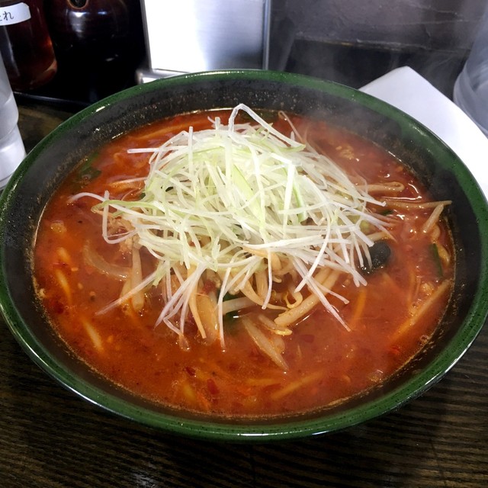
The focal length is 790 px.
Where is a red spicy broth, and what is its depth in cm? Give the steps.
Location: (242, 362)
Edges: (37, 289), (446, 301)
Size in pixels = √((446 − 37)² + (301 − 289)²) = 409 px
Actual size ≈ 16.8 cm
Distance from the camera = focal length × actual size / size in pixels = 790 × 16.8 / 409 = 32.4 cm
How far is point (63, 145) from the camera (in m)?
0.367
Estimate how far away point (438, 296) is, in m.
0.330
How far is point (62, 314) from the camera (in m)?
0.324
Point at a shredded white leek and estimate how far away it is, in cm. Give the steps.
Location: (242, 212)
Edges: (95, 210), (379, 203)
Size in pixels = √((379 − 95)² + (210 − 203)²) = 284 px
Actual size ≈ 12.2 cm
Distance from the camera = focal length × actual size / size in pixels = 790 × 12.2 / 284 = 33.9 cm
